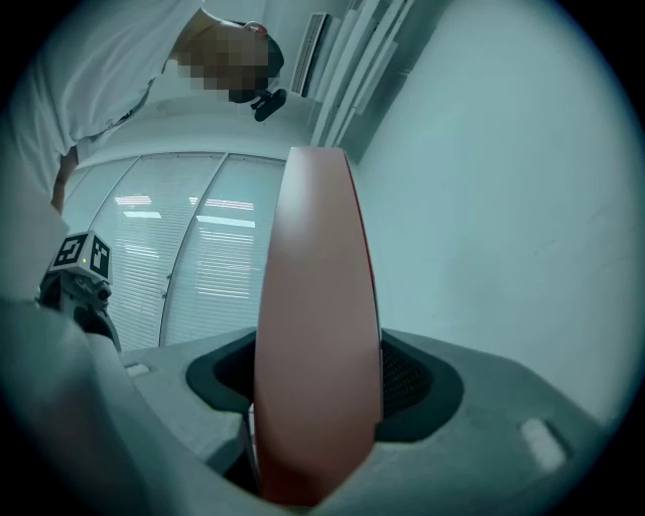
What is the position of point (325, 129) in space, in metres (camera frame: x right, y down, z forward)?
(0.056, -1.320, 1.326)

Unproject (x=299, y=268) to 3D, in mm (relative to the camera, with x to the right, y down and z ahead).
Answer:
(-13, 8, 97)

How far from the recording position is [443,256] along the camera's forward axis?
61.2 cm

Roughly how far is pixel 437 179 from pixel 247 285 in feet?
3.865

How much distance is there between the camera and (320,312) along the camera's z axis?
0.083 meters

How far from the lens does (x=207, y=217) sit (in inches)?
33.02

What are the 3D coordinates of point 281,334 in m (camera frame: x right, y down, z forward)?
(-0.021, 0.043, 0.077)

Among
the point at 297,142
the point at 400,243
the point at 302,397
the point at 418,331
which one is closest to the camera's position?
the point at 302,397

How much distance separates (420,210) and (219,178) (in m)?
1.419

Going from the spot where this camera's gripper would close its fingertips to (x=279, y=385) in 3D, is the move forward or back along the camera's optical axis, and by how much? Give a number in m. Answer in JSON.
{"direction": "back", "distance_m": 0.042}

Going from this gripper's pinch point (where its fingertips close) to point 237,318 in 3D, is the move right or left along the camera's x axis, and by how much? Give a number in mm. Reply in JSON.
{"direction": "left", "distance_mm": 406}

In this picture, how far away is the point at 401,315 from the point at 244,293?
0.886 meters

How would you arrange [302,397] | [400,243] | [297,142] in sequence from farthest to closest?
[297,142], [400,243], [302,397]

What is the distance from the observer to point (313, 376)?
0.066 meters

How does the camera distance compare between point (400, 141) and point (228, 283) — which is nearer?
point (228, 283)

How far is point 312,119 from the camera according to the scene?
1.471m

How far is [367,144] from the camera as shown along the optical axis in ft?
4.544

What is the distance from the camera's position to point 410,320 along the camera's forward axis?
72.5cm

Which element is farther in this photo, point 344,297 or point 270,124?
point 270,124

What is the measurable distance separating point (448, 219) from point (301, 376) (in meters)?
0.858

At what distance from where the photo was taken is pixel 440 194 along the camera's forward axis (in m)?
0.639

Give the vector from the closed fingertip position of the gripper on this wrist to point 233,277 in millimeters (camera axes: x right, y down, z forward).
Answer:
(-459, 65, 651)

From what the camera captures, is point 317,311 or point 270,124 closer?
point 317,311

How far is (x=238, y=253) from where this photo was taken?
81.8 centimetres

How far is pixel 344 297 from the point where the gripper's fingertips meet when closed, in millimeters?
40

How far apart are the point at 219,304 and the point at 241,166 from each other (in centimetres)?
109.8

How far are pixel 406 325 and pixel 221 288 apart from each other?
102.6cm
